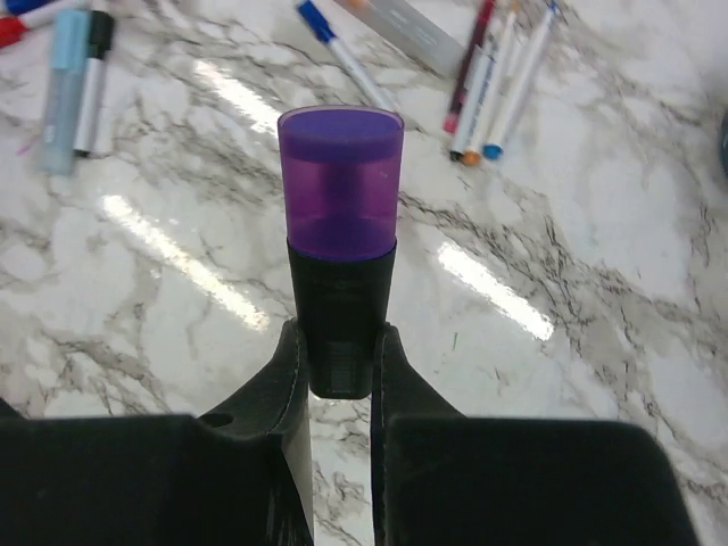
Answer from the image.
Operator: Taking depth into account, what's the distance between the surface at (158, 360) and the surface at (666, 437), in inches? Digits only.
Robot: 14.4
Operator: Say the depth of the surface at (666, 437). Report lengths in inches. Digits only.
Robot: 12.0
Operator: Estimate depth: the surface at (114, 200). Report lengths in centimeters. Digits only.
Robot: 32.9
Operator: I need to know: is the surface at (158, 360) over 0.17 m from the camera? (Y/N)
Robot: Y.
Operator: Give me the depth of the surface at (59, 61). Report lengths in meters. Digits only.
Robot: 0.312
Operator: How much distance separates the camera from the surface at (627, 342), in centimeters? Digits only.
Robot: 30.4
